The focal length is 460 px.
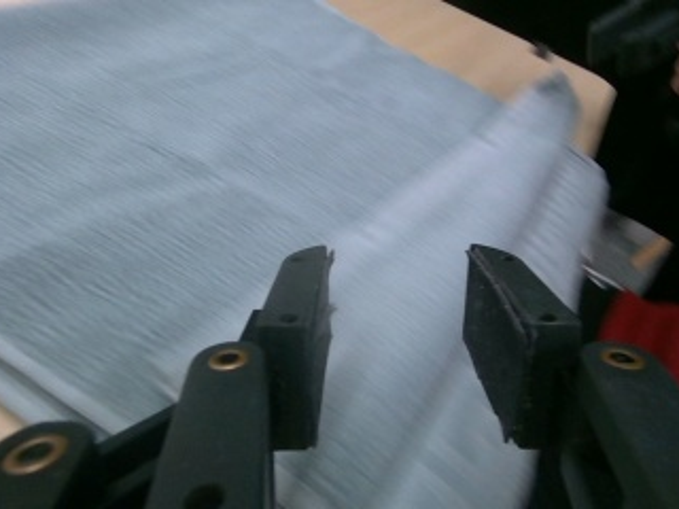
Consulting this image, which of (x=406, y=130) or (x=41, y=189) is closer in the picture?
(x=41, y=189)

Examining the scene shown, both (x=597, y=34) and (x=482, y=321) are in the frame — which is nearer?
(x=482, y=321)

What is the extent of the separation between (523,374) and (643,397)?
0.70 inches

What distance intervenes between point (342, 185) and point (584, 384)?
20.6 cm

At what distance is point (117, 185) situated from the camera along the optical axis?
217 millimetres

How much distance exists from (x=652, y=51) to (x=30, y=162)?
0.346 m

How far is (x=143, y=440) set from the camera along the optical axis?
0.212 feet

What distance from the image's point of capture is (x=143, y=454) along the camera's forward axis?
64mm

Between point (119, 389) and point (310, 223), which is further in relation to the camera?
point (310, 223)

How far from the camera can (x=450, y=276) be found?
23.1cm

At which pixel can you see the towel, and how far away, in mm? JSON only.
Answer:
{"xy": [168, 160], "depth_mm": 237}

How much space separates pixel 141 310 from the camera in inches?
6.95

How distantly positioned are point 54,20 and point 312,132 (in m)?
0.182

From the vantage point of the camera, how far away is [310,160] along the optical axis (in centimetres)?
26.8

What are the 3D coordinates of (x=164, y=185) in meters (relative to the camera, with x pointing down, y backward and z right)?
(-0.033, -0.225, -0.084)

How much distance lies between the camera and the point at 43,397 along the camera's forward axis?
0.483ft

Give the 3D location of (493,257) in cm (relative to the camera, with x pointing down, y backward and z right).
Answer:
(0.1, -9.5, 3.2)

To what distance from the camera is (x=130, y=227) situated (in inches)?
7.94
